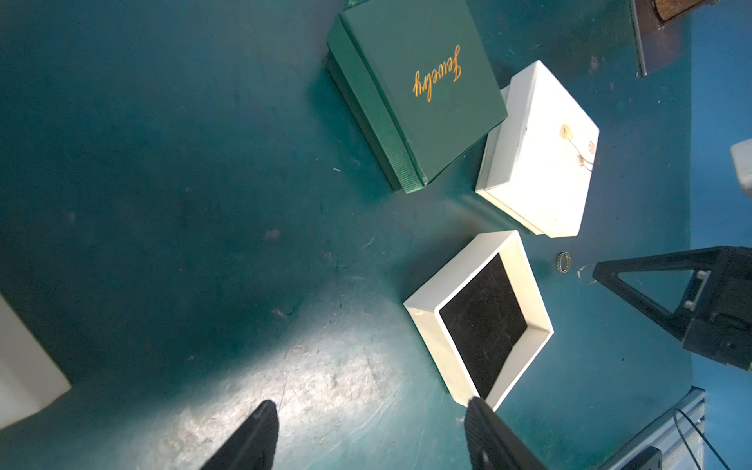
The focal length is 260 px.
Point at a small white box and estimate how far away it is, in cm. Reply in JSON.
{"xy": [499, 245], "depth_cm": 17.5}
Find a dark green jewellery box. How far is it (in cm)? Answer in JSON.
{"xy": [408, 65], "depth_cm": 13.3}
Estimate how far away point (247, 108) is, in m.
0.13
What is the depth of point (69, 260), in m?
0.10
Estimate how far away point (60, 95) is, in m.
0.10
